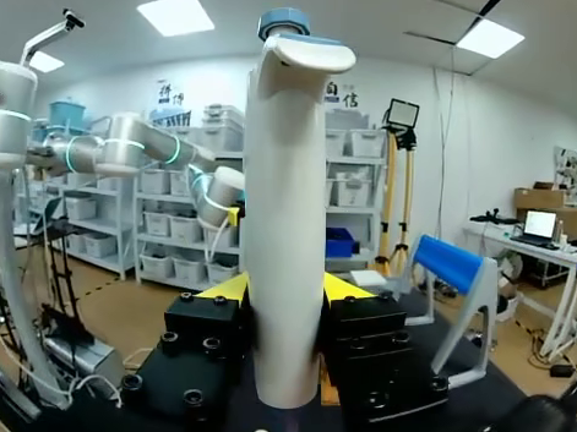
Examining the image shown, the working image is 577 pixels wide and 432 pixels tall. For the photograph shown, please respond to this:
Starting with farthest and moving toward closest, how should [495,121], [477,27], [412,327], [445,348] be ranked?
[495,121] > [477,27] > [412,327] > [445,348]

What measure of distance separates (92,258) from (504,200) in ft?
16.887

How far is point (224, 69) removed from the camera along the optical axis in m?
2.566

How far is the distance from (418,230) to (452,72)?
1.980 m

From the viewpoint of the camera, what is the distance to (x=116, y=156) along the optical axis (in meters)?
0.575

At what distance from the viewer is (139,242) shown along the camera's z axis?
2.428 metres

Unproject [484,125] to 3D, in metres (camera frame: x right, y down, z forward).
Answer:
(2.462, -1.026, 2.392)

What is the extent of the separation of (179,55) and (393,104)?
100.55 inches

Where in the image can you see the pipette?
(289, 227)

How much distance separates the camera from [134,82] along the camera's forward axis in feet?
8.765

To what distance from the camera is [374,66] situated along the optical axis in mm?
2431

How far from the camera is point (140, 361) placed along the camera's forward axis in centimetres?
125.1

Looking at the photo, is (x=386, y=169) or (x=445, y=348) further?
(x=386, y=169)

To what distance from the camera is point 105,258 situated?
2.511 meters

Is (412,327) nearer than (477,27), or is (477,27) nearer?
(412,327)

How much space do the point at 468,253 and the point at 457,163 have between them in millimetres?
2733

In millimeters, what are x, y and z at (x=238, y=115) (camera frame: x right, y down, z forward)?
(-476, -934, 2265)

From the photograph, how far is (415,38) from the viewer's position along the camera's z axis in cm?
186.6
